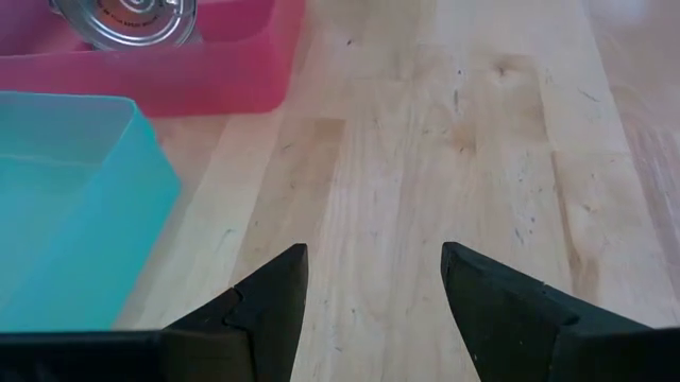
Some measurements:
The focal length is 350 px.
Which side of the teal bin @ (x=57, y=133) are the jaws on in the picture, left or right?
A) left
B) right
B
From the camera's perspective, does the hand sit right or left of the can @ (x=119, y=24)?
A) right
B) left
A
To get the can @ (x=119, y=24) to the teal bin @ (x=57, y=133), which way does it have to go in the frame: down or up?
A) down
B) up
A
